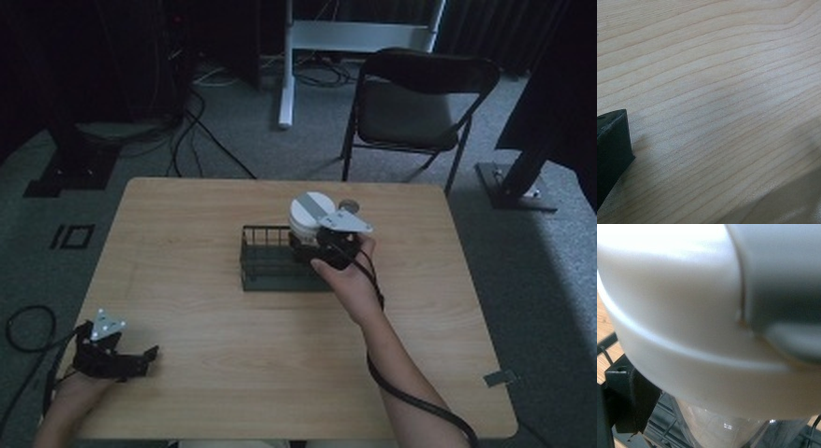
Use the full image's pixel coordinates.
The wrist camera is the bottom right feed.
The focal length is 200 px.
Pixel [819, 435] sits 195 millimeters from the camera.
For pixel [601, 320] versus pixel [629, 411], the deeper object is pixel [601, 320].
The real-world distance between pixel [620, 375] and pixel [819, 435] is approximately 207 millimeters.
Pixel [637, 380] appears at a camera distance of 74 millimeters.
